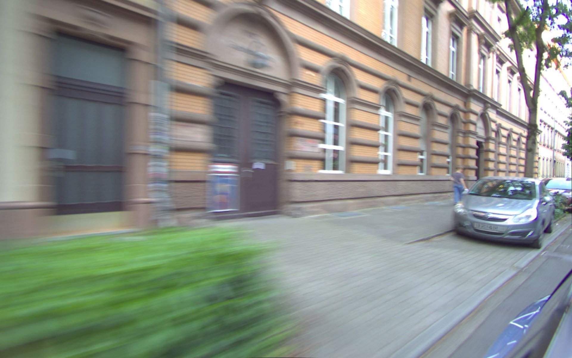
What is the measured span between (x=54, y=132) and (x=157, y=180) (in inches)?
70.1

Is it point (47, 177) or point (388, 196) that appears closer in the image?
point (47, 177)

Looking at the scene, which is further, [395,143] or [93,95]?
[395,143]

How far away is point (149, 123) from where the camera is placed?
570cm

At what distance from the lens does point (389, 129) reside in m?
12.3

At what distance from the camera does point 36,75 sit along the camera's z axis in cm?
457

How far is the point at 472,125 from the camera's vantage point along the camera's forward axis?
54.0ft

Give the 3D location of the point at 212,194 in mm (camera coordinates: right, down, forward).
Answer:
(-1660, 430, 7023)

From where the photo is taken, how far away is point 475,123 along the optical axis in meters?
16.6

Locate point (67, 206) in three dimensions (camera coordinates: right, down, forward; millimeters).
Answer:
(-3639, 504, 5018)

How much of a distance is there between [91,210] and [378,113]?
9274 mm

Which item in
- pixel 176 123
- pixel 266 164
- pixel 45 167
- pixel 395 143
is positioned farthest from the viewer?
pixel 395 143

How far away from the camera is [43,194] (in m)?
4.68

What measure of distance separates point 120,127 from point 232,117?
263 cm

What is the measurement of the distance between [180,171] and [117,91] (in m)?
1.82

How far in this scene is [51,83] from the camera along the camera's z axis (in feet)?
15.9

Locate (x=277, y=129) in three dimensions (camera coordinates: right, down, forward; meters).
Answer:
(-0.13, -1.24, 8.36)

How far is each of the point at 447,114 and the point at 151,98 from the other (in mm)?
14185

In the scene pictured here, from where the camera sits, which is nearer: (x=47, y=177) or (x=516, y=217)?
(x=47, y=177)

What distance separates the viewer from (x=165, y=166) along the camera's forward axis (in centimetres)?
583

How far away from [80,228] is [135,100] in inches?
93.6

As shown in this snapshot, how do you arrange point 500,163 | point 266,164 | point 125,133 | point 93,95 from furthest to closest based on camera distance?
1. point 500,163
2. point 266,164
3. point 125,133
4. point 93,95

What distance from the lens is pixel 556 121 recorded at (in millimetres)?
36168
